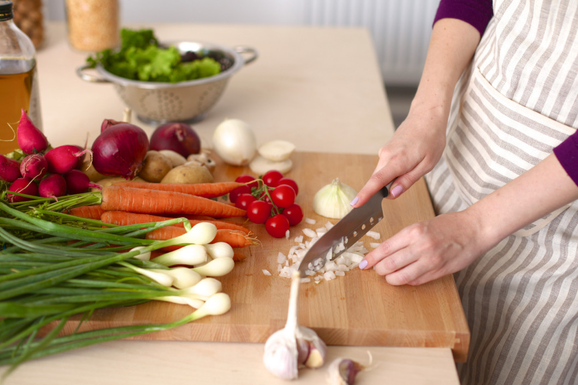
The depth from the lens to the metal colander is 47.9 inches.
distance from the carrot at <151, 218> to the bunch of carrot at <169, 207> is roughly 1.2 inches
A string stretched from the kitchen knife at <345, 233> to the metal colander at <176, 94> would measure 17.1 inches.
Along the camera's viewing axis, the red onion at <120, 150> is 38.8 inches out.
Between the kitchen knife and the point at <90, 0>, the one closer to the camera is the kitchen knife.
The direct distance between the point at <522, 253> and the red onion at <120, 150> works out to 20.8 inches.
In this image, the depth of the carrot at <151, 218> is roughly 37.3 inches.
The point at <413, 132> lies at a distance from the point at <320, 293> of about 10.0 inches.
